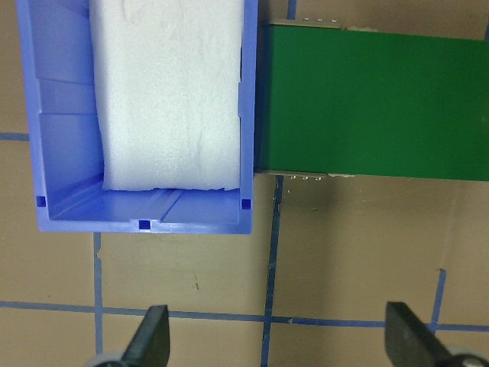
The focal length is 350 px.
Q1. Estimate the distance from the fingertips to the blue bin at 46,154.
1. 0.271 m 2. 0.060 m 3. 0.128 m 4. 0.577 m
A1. 1. 0.271 m

